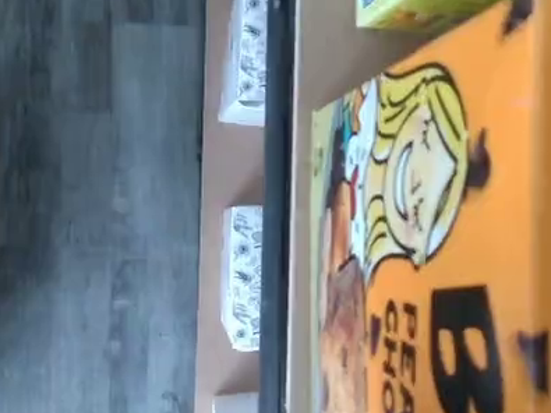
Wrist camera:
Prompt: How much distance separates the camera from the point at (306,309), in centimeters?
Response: It's roughly 25.0 cm from the lens.

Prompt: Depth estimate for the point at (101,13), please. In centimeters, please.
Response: It's 96.1 cm away.

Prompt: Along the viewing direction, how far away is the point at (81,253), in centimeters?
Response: About 95.0 cm from the camera.

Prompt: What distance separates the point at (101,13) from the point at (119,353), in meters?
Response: That's roughly 0.380 m.

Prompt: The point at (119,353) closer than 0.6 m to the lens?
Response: no

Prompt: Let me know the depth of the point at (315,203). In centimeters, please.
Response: About 23.7 cm from the camera.

